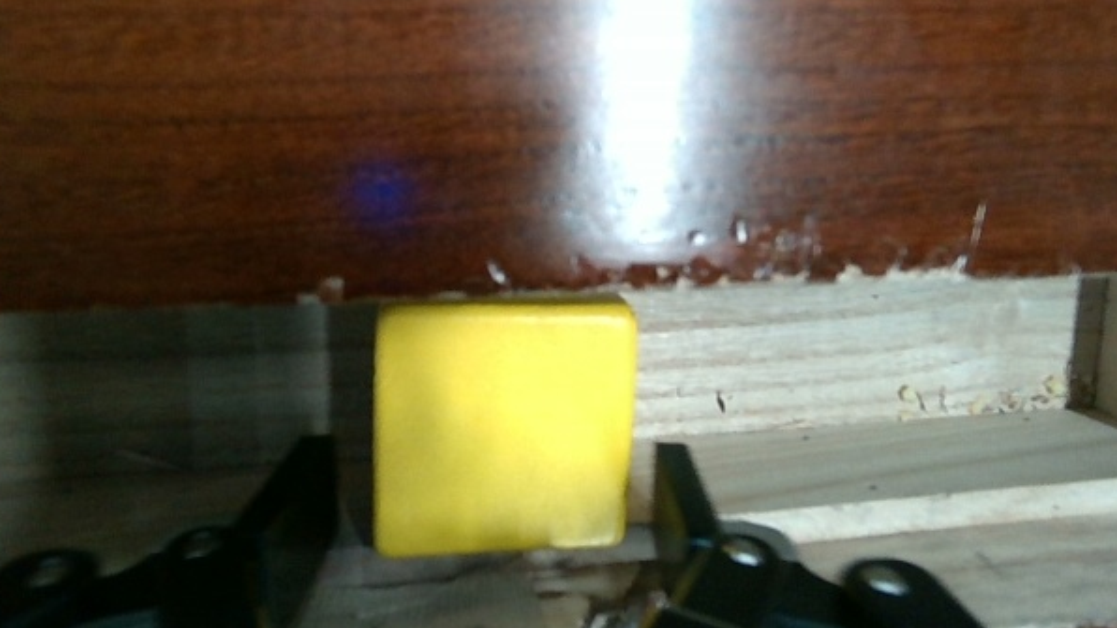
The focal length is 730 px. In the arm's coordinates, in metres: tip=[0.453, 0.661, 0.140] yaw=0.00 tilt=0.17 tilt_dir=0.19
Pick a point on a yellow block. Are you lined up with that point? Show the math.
Yellow block: pixel (501, 396)
Going straight down, the gripper lands at: (498, 475)
Offset right in the picture ≈ -0.002 m
Offset up in the picture ≈ 0.027 m
Picture right, in the arm's axes = (cos(yaw), sin(yaw)) = (cos(0.00), sin(0.00)) = (1.000, 0.000)
Picture up, in the arm's axes = (-sin(yaw), cos(yaw)) = (0.000, 1.000)
Move = offset right · picture right + offset up · picture up = -0.002 · (1.000, 0.000) + 0.027 · (0.000, 1.000) = (-0.002, 0.027) m
Goal = tip + move = (0.453, 0.661) + (-0.002, 0.027) = (0.451, 0.688) m
Distance to move = √((-0.002)² + 0.027²) = 0.027 m
Lined up (within 0.02 m)? 0.027 ≥ 0.02, so no
